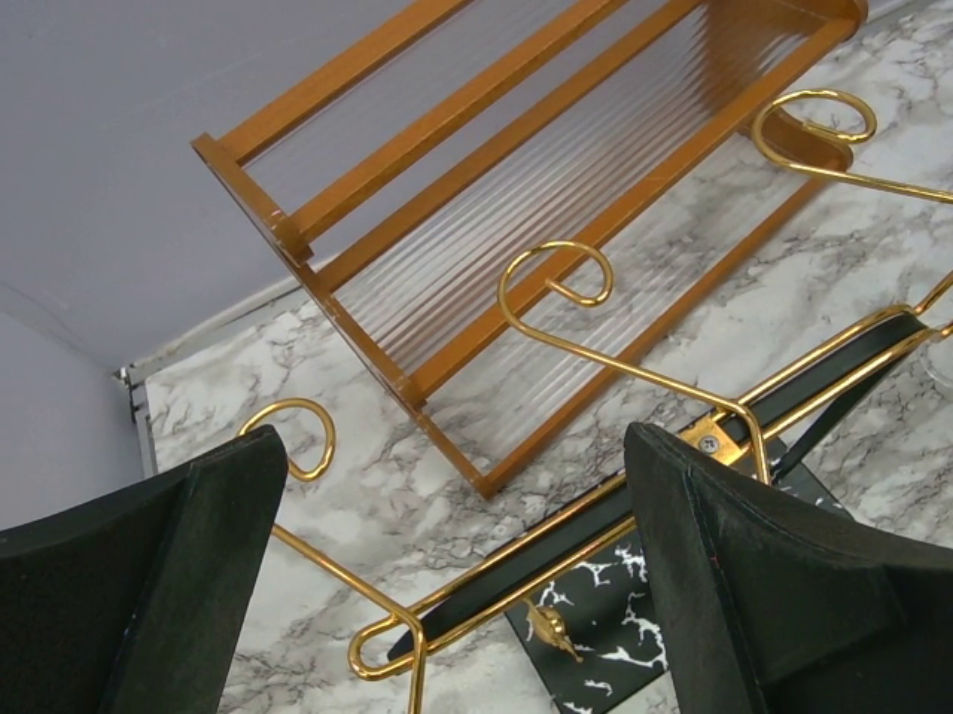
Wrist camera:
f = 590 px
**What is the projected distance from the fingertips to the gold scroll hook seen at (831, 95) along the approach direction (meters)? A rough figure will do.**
0.20 m

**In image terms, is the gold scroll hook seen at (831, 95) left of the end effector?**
no

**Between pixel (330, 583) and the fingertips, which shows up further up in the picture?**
the fingertips

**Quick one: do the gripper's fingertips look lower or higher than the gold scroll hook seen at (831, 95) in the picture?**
lower

